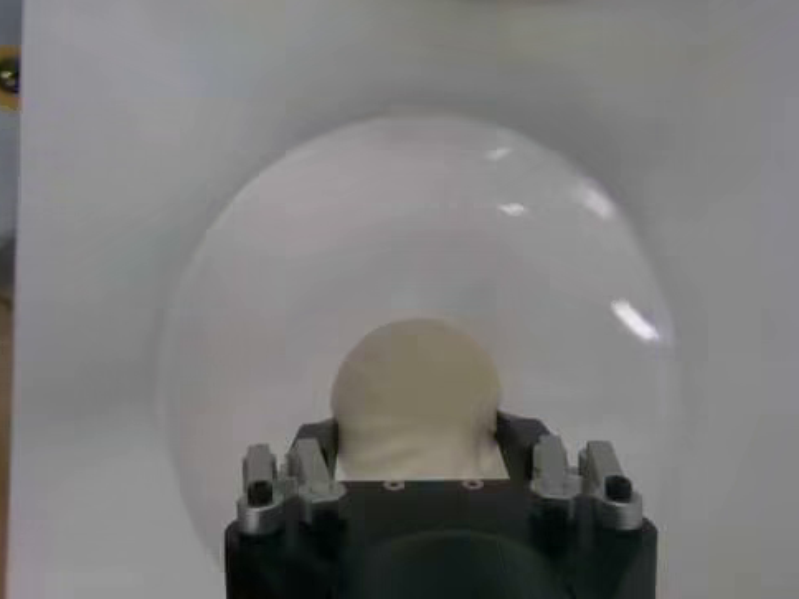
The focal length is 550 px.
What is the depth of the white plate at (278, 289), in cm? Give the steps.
Physical size ≈ 30.4 cm
Opposite edges: (162, 343), (666, 310)
Size in the image = sqrt((666 - 162)^2 + (343 - 310)^2) = 505 px
Depth = focal length * physical size / size in the image = 550 * 30.4 / 505 = 33.1 cm
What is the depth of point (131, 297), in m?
0.301
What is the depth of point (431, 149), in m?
0.316
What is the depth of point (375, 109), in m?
0.332
